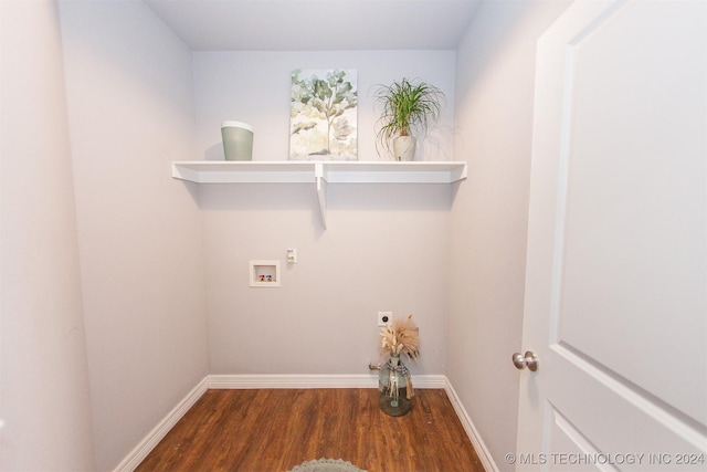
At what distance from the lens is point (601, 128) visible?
582 mm

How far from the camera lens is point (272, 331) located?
6.29 feet

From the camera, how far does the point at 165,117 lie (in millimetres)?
1561

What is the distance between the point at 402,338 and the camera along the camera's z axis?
1.68 m

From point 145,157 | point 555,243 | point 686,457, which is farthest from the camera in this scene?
point 145,157

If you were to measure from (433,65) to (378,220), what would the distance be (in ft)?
3.57

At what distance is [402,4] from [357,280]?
1620mm

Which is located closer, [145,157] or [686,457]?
[686,457]

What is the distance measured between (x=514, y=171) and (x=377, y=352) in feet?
4.77

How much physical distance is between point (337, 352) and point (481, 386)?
0.95 metres

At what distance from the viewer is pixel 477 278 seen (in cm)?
143

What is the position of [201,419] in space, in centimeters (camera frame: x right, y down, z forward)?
(-94, 113, 164)

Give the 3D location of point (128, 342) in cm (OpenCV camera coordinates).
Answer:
(-111, 52, 131)

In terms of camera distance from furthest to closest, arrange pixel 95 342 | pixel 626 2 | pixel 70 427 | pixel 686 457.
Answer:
pixel 95 342 → pixel 70 427 → pixel 626 2 → pixel 686 457

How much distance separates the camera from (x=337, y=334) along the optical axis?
6.29 ft

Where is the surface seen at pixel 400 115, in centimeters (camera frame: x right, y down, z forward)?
(29, -74, 164)

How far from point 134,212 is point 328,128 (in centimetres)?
121

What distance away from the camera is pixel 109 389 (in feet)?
4.02

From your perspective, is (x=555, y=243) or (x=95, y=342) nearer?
(x=555, y=243)

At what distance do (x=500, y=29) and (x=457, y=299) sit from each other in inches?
56.2

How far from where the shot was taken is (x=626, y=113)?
526 mm

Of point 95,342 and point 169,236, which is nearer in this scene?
point 95,342

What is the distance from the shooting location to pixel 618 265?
550 millimetres
